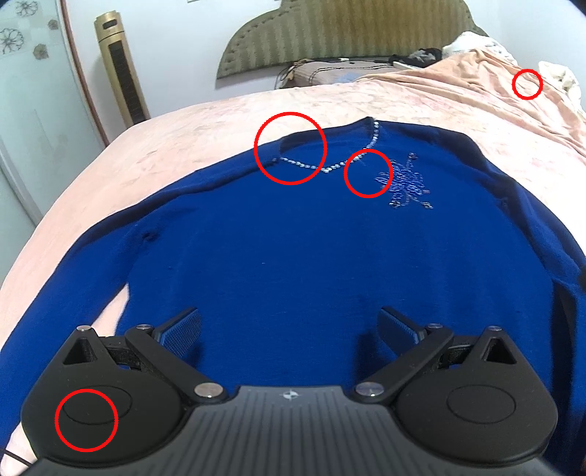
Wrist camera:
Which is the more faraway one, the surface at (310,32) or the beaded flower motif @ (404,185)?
surface at (310,32)
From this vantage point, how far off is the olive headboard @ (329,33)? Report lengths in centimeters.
116.4
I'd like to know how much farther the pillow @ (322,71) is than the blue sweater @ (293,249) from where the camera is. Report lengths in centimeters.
75.7
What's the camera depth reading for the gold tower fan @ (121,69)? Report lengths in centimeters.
86.0
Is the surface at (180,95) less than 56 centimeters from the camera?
nope
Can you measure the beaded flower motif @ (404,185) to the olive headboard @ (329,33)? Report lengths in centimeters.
140.5
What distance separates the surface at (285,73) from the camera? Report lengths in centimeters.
125.6
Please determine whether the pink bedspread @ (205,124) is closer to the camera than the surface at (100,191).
nope
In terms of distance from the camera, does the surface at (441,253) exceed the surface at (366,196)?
nope
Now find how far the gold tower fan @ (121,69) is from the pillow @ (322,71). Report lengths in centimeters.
90.6
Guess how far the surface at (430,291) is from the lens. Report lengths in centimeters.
18.6
